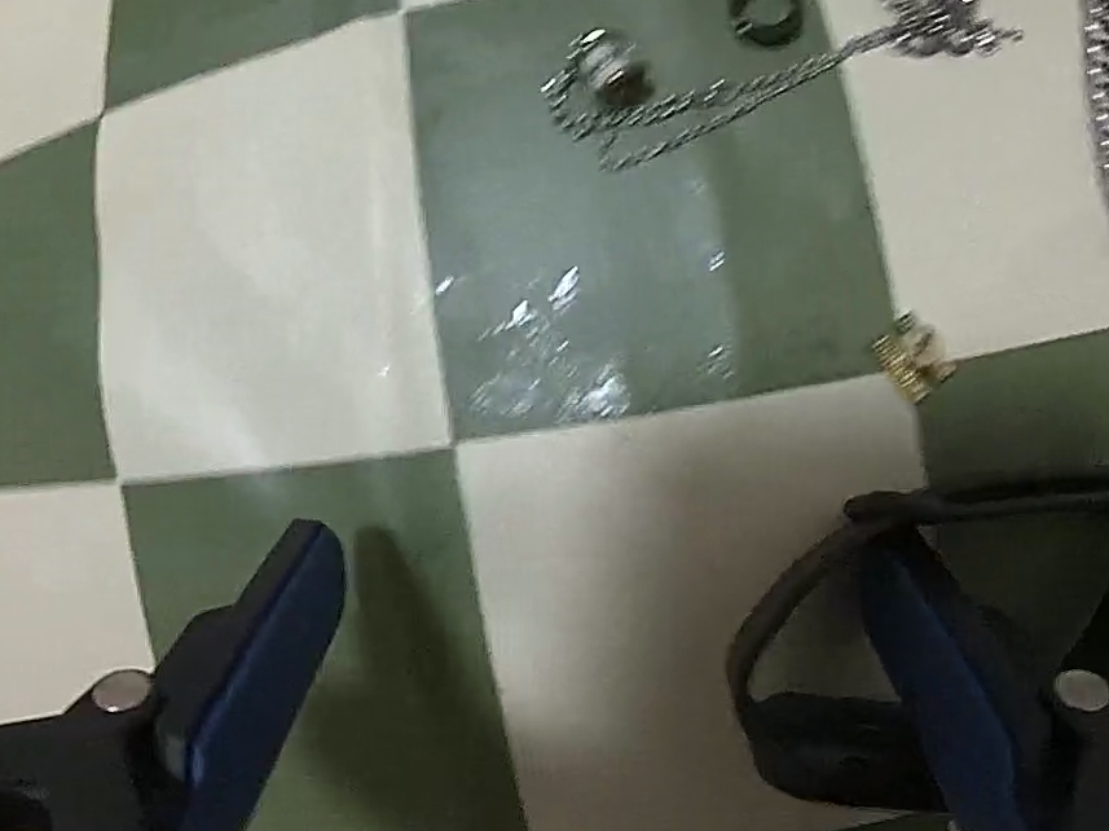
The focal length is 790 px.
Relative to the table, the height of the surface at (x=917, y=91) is 0.0 centimetres.
